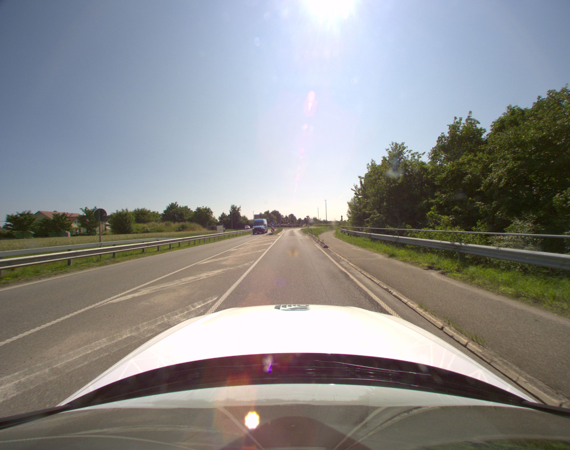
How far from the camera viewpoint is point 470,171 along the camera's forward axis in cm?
869

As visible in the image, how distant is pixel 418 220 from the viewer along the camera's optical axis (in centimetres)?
1341

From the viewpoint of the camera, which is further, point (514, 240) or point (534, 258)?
point (514, 240)

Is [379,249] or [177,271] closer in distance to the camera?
[177,271]

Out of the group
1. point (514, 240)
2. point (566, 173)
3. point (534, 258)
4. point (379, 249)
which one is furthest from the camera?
point (379, 249)

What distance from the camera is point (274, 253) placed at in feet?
37.3

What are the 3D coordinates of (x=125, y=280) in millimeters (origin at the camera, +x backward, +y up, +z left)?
(-6092, -1589, 4659)

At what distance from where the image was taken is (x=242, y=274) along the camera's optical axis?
6.58m

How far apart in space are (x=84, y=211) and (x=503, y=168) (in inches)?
3480

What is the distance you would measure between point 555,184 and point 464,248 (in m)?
2.90

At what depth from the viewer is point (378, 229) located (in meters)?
16.2

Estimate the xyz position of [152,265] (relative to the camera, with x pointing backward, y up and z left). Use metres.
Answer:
(-8.48, -1.63, 5.43)

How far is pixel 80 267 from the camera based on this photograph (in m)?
7.97

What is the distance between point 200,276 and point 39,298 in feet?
10.8

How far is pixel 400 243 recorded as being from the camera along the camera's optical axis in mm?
10943

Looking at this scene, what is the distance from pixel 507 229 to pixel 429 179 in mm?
7893

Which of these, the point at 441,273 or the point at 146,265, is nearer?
the point at 441,273

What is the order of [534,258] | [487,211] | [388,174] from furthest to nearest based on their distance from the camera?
1. [388,174]
2. [487,211]
3. [534,258]

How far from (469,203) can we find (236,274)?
975cm

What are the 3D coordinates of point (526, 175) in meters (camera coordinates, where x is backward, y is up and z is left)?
(-7.90, 1.76, -8.79)

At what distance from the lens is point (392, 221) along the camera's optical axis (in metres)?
14.6

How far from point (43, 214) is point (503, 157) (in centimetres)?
10760

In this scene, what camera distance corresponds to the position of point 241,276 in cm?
629
